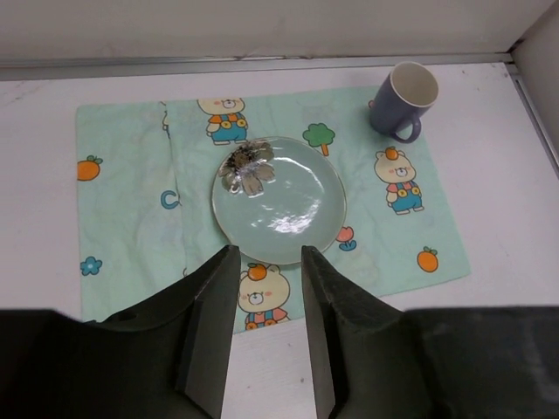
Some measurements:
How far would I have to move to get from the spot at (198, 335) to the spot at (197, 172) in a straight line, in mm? about 442 mm
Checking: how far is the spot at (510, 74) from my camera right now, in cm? about 71.5 cm
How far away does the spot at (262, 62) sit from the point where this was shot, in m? about 0.597 m
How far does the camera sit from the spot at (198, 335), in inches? about 3.2 in
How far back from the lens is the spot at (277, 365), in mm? about 444 mm
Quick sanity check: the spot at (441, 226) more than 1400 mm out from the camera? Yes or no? no
